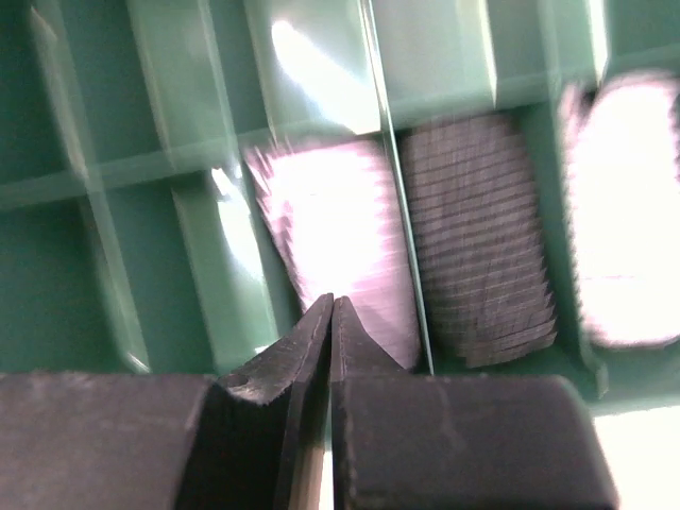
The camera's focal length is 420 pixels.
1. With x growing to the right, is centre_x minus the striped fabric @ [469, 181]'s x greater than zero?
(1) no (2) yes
1
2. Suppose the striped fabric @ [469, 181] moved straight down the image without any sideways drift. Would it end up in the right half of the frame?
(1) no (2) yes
2
